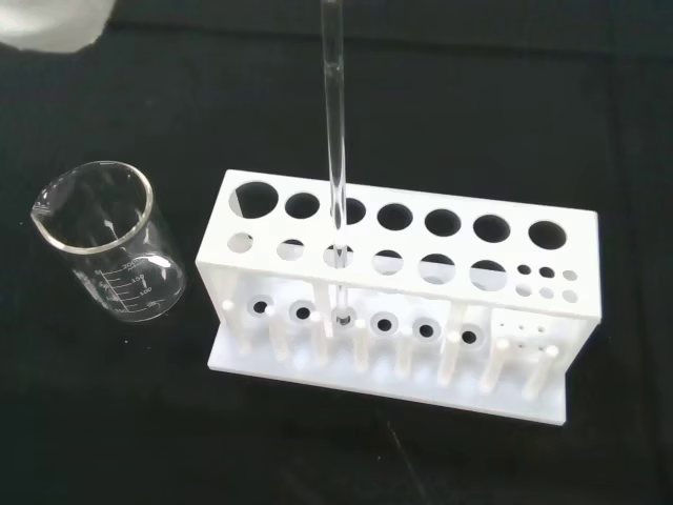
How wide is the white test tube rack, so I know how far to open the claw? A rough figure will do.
131 millimeters
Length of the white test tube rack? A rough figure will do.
225 millimeters
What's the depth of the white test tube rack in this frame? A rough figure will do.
356 millimeters
